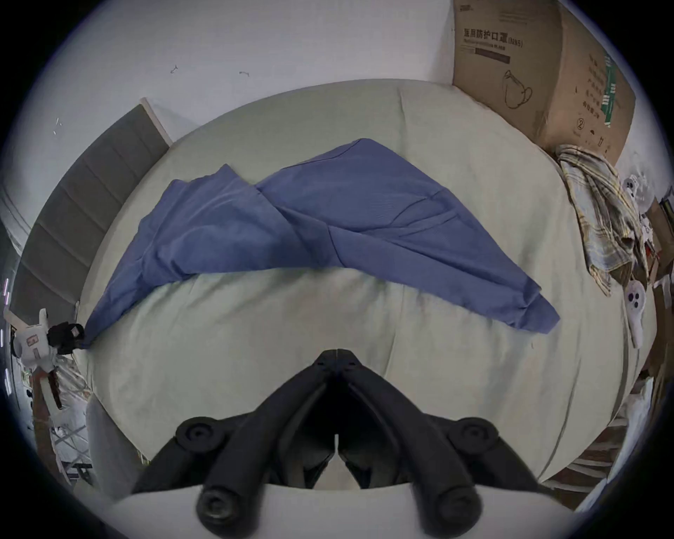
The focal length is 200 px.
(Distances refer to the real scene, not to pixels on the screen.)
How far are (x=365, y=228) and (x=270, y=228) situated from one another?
0.10 m

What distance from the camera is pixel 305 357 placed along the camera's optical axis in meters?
0.15

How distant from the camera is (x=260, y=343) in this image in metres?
0.17

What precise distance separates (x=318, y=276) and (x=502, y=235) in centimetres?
20.3

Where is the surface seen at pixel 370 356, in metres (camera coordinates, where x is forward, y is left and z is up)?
(0.141, -0.026, -0.066)

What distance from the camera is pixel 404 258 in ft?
0.56

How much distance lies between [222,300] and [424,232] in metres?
0.22

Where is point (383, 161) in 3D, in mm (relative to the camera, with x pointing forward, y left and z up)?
(242, -64, 148)

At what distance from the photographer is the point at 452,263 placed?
0.535 ft

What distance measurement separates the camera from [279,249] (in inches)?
7.72

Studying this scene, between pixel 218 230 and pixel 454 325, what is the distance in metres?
0.27

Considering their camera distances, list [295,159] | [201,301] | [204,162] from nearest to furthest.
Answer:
[201,301], [295,159], [204,162]

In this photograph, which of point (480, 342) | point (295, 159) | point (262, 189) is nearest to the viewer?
point (480, 342)

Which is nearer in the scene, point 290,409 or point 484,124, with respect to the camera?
point 290,409

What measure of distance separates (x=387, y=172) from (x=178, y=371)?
1.165 feet

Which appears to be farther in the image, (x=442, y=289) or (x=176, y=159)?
(x=176, y=159)

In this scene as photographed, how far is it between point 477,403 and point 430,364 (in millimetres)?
55

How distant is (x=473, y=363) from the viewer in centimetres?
12.2

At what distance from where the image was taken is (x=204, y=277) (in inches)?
7.79

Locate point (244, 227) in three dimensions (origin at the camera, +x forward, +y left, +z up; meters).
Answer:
(0.211, 0.106, 0.049)

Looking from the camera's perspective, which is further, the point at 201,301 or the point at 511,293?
the point at 201,301

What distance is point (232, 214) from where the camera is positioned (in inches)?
8.92

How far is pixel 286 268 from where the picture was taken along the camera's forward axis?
0.19 meters
